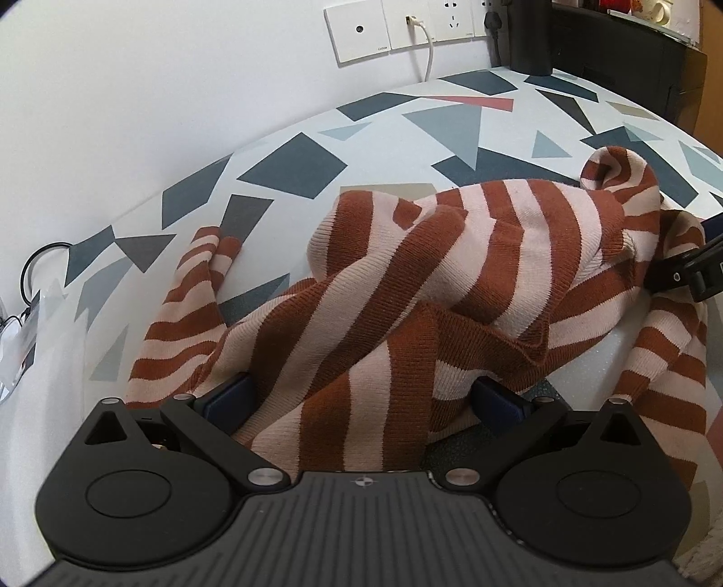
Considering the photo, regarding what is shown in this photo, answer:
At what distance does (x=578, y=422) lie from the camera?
77mm

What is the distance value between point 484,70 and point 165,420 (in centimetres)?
62.5

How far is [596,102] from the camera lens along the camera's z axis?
34.1 centimetres

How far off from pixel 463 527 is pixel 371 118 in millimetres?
418

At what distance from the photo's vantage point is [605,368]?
0.144 m

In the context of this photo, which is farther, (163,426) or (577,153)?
(577,153)

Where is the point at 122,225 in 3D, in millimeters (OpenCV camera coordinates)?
(-317, -96, 355)

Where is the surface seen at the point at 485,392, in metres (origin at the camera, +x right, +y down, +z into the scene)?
(0.045, 0.035, 0.116)

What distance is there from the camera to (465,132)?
0.314 m

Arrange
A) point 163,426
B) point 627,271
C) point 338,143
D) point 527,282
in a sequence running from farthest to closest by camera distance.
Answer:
point 338,143, point 627,271, point 527,282, point 163,426

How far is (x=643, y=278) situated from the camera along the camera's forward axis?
0.148 m

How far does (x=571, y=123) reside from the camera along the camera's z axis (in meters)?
0.305

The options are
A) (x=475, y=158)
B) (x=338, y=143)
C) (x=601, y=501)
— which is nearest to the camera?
(x=601, y=501)

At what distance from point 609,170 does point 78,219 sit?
23.34 inches

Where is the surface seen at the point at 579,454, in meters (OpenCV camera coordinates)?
(0.050, 0.036, 0.060)

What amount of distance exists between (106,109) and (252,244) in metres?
0.295

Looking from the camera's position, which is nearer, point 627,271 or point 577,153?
point 627,271

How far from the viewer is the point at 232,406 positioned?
11.3cm

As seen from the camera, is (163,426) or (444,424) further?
(444,424)

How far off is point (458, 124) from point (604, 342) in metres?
0.281

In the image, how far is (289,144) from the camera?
0.368 m

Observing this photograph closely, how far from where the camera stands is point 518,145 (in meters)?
0.284

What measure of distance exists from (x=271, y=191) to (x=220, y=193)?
2.71 inches
